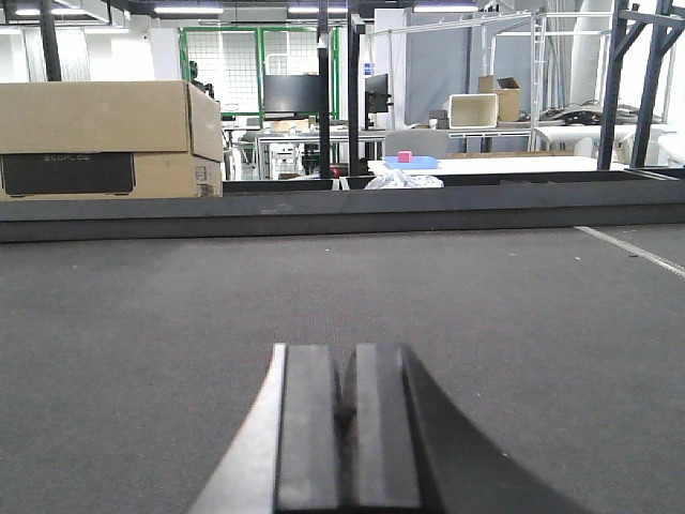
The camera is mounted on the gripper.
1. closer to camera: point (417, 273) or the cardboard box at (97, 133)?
Should be point (417, 273).
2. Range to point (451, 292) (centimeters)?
Point (451, 292) sits about 68.8 cm away.
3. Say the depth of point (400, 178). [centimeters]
About 183.3 cm from the camera.
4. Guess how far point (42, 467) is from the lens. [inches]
14.6 in from the camera.
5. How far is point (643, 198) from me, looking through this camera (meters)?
1.036 m, roughly.
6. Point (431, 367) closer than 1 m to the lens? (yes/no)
Yes.
